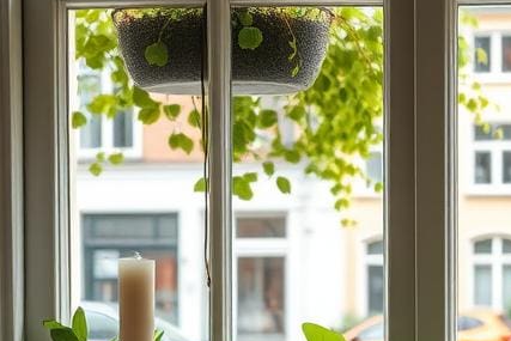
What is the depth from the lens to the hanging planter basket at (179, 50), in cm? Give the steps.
Opposite edges: (119, 50), (327, 50)
Real size parallel to the image plane ≈ 33.3 cm
Apparent size = 327 - 119 = 208 px
Focal length ≈ 1190 px
Depth = focal length · real size / apparent size = 1190 · 33.3 / 208 = 190.5 cm
